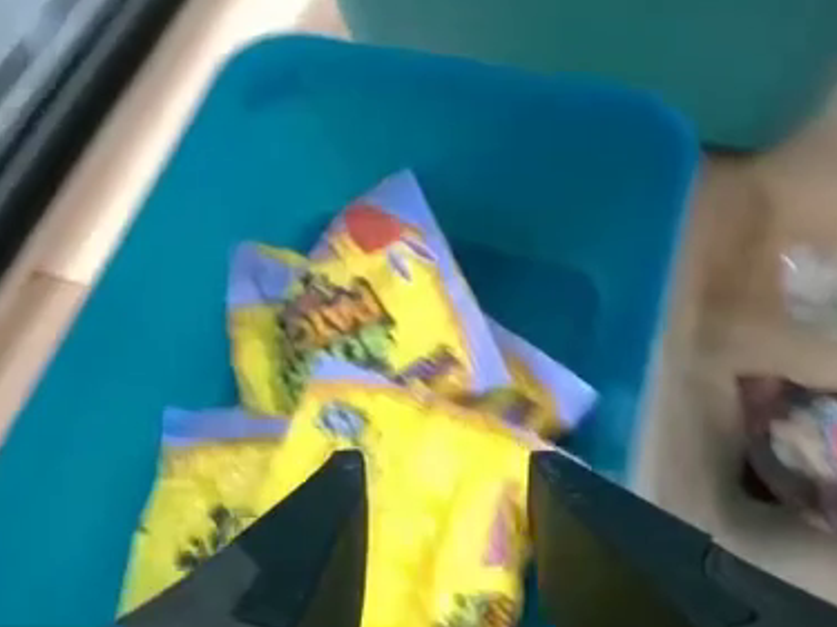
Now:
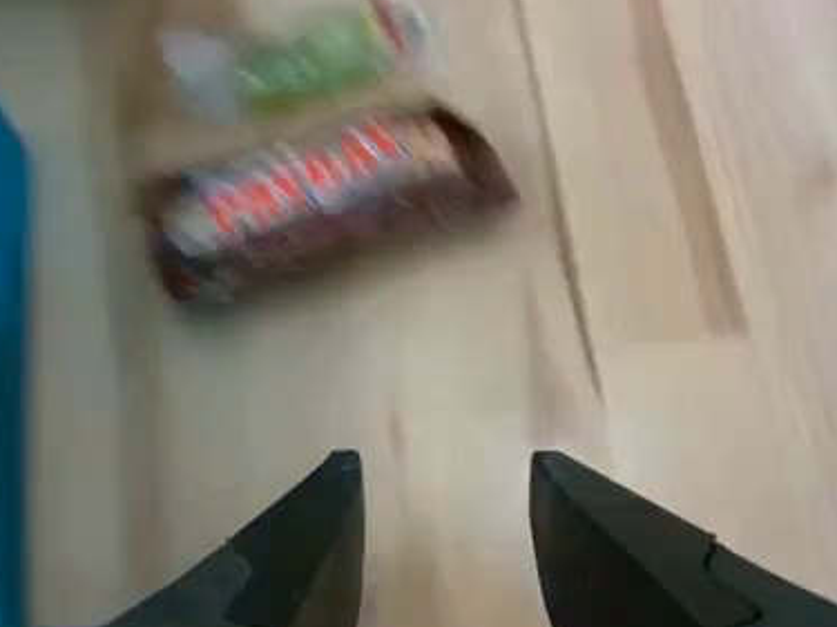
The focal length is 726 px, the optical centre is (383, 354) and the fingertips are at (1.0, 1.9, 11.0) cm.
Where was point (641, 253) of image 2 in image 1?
out of view
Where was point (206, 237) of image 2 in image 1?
[815, 455]
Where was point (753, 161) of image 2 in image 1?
out of view
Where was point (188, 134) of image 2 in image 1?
[778, 337]
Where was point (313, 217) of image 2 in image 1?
out of view
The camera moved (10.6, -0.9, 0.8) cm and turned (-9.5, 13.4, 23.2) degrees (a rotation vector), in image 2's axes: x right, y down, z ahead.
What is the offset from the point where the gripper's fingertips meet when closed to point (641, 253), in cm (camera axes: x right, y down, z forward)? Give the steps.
In image 1: out of view, so can't triangulate
Depth ≈ 20.4 cm
Right of the camera = (x − centre x) × depth / focal length = (641 − 383) × 20.4 / 726 = 7.2 cm
Down from the camera = (y − centre y) × depth / focal length = (253 − 354) × 20.4 / 726 = -2.8 cm
From the fingertips = (right, down, depth) − fingertips = (7.2, -2.8, 20.4) − (1.0, 1.9, 11.0) = (6.2, -4.7, 9.4) cm
Would closing now pinch that exact spot? no
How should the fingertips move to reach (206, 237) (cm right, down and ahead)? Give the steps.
In image 1: (815, 455)
Lens distortion: small
With the camera's turn undone = (815, 455) rotated by (9.5, -13.4, -23.2) degrees = (597, 203)
Parallax in x = 597 − 206 = 391 px
Pixels from centre = 597 − 383 = 214 px
Depth = (focal length × move right − pixels from centre × move ahead) / parallax = (726 × 10.6 − 214 × 0.8) / 391 = (7695.6 − 171.2) / 391 = 7524.4 / 391 = 19.2 cm
Right of the camera = (x − centre x) × depth / focal length = (206 − 383) × 19.2 / 726 = -4.7 cm
Down from the camera = (y − centre y) × depth / focal length = (237 − 354) × 19.2 / 726 = -3.1 cm
From the fingertips = (right, down, depth) − fingertips = (-4.7, -3.1, 19.2) − (1.0, 1.9, 11.0) = (-5.7, -5.0, 8.2) cm
Would closing now pinch that exact spot? no
